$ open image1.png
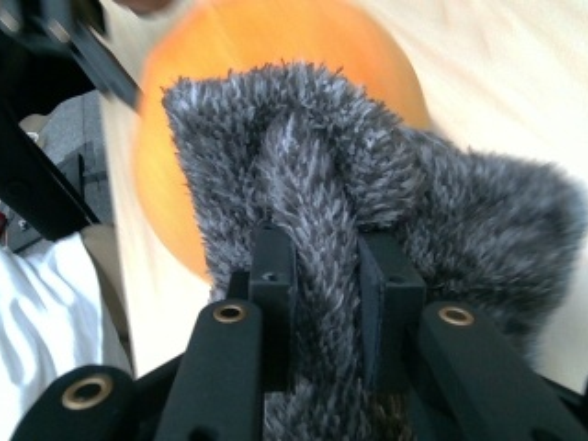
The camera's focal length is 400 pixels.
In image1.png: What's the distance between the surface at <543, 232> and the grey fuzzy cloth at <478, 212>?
0.015 meters
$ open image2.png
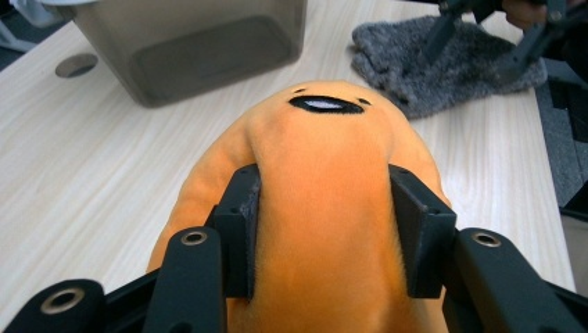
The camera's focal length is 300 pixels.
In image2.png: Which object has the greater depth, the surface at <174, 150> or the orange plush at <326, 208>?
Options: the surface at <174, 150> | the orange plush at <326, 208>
the surface at <174, 150>
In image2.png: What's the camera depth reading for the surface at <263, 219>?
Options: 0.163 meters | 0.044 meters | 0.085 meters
0.085 meters
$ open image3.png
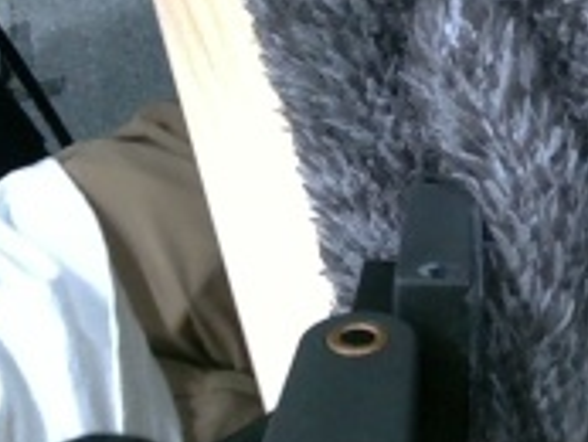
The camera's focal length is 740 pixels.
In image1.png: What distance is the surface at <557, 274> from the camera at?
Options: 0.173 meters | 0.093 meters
0.093 meters
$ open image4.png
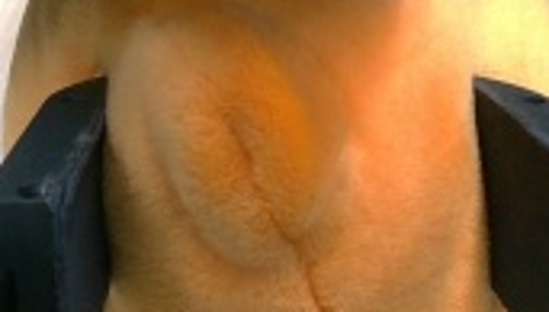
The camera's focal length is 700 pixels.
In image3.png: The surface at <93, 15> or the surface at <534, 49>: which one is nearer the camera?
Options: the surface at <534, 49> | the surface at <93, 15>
the surface at <534, 49>
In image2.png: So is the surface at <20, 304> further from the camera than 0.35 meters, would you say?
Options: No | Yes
No
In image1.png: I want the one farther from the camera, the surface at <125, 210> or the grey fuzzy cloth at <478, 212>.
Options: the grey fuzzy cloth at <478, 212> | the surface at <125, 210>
the surface at <125, 210>
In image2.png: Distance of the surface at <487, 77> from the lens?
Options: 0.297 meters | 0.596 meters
0.297 meters
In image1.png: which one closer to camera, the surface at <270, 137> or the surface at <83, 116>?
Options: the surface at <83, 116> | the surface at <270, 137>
the surface at <270, 137>
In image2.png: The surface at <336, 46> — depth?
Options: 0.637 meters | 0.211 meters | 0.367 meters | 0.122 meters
0.367 meters
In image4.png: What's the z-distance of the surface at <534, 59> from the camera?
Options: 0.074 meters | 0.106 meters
0.106 meters
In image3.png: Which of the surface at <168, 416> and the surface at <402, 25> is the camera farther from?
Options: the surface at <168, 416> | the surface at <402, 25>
the surface at <168, 416>
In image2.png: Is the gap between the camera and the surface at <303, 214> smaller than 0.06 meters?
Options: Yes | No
No
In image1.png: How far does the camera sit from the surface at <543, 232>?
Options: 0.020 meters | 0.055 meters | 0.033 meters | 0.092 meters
0.092 meters
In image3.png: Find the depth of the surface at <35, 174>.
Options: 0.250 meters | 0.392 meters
0.392 meters
